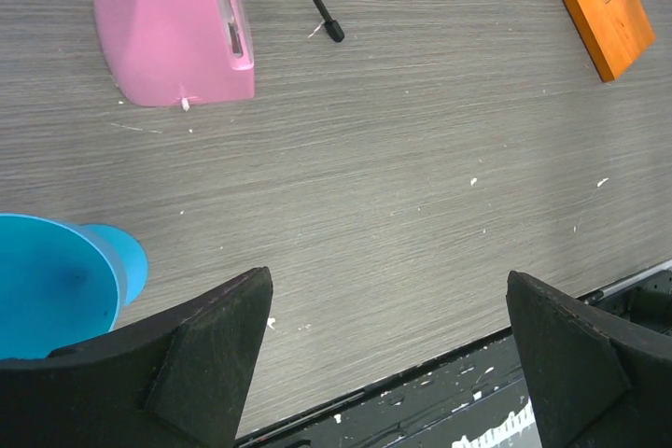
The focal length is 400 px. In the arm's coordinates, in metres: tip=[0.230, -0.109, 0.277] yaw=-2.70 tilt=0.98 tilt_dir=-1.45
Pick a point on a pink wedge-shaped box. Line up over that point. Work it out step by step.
Pink wedge-shaped box: pixel (175, 42)
Going straight down, the gripper lands at: (273, 252)
Gap right in the picture ≈ -0.080 m
Gap up in the picture ≈ 0.140 m
Picture right, in the arm's axes = (cos(yaw), sin(yaw)) = (cos(-2.70), sin(-2.70)) = (-0.904, -0.427)
Picture up, in the arm's axes = (-sin(yaw), cos(yaw)) = (0.427, -0.904)
Move = gap right × picture right + gap up × picture up = -0.080 × (-0.904, -0.427) + 0.140 × (0.427, -0.904) = (0.132, -0.092) m
Target = tip + move = (0.230, -0.109) + (0.132, -0.092) = (0.362, -0.201) m
Length of the move = √(0.132² + (-0.092)²) = 0.161 m
Lined up already (within 0.02 m)? 0.161 ≥ 0.02, so no
